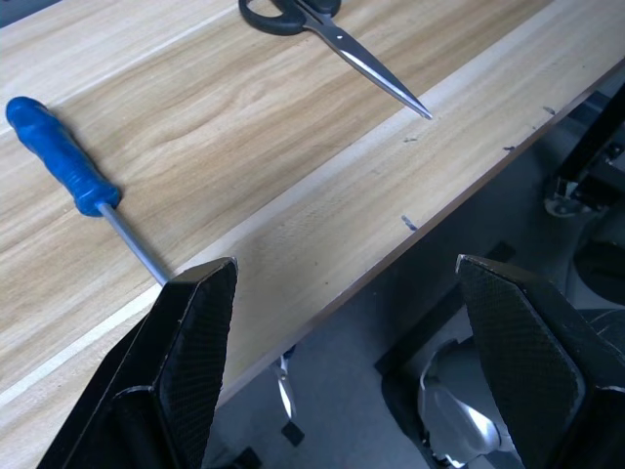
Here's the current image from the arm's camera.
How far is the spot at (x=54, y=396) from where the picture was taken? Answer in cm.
Somewhere near 14.5 cm.
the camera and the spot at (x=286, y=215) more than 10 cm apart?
yes
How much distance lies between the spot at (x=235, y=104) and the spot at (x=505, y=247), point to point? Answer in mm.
Around 821 mm.
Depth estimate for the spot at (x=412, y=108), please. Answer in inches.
8.0 in or so.
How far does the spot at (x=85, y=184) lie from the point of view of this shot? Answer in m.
I'd estimate 0.178 m.
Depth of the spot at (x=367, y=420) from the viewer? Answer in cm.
I'd say 73.9 cm.
